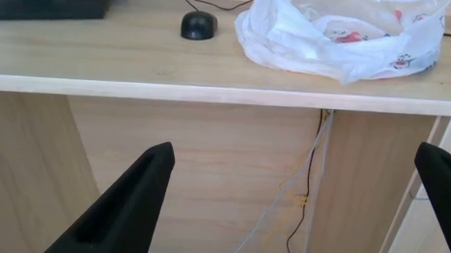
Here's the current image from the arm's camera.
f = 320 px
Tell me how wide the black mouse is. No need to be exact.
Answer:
5 cm
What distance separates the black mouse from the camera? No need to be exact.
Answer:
47 cm
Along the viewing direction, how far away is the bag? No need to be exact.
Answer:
46 cm
